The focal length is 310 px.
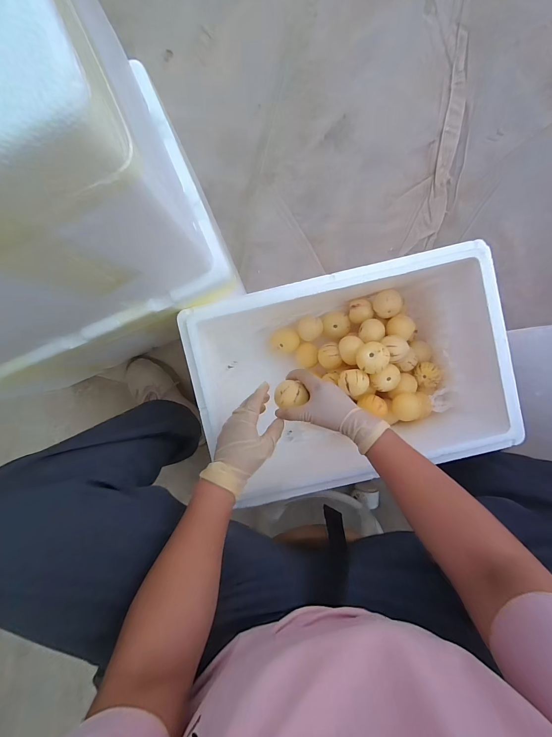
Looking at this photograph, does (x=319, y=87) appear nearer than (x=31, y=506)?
No

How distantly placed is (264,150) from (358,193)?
0.715 feet

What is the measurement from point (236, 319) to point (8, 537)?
1.411 feet

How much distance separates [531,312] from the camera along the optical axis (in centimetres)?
69.8

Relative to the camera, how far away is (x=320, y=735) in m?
0.171

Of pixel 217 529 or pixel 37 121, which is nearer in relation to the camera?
pixel 37 121

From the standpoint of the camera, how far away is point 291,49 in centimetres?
64.7

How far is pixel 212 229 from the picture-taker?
1.319 feet

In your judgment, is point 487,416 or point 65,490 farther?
point 487,416

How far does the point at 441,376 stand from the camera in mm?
575

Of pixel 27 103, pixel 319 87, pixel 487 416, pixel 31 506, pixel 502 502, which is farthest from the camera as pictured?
pixel 319 87

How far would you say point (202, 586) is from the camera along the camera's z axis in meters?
0.309

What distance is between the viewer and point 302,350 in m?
0.603

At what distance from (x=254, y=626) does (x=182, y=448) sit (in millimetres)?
298

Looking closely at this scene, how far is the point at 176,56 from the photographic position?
0.640 metres

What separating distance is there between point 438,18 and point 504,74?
7.04 inches

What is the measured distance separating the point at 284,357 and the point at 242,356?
3.23 inches

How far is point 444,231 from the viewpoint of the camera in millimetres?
650

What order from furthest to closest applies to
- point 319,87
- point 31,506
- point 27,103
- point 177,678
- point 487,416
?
point 319,87
point 487,416
point 31,506
point 177,678
point 27,103

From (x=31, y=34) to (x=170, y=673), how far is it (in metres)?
0.421

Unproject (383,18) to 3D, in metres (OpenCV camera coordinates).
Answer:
(0.221, -0.717, 0.634)

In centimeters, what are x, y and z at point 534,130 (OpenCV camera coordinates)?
(54.6, -50.3, 65.4)

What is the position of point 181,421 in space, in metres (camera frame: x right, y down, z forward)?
(-0.169, 0.095, 0.555)
